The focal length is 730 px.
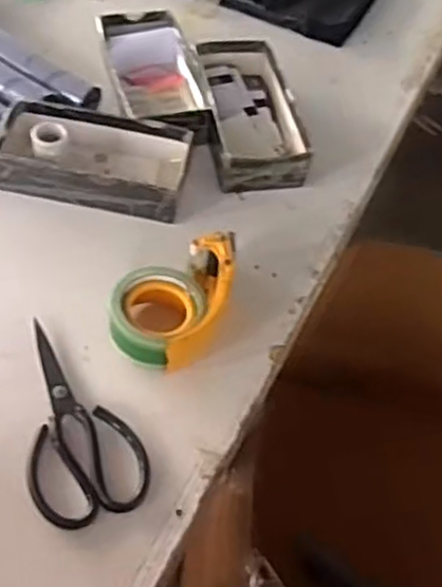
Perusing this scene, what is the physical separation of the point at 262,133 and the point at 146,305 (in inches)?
12.28

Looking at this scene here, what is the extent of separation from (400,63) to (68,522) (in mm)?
826

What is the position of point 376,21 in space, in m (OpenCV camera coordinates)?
(0.243, -0.428, 1.167)

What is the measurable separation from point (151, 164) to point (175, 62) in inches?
6.65

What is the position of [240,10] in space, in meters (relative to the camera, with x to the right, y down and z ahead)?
(0.028, -0.429, 1.112)

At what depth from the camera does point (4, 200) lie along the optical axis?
2.806 feet

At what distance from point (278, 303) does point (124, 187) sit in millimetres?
213

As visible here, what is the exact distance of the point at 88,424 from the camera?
0.67 metres

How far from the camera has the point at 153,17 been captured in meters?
0.99

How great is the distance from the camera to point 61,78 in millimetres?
904

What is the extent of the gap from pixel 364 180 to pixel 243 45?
0.25 meters

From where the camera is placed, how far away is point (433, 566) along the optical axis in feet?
5.20

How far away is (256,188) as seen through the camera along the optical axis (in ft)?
2.88

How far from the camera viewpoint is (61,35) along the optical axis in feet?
3.47

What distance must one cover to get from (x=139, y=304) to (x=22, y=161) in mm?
215

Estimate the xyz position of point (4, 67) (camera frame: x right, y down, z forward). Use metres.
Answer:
(-0.275, -0.288, 0.915)

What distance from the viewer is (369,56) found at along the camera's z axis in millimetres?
1112

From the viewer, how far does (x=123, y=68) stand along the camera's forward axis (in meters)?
0.97
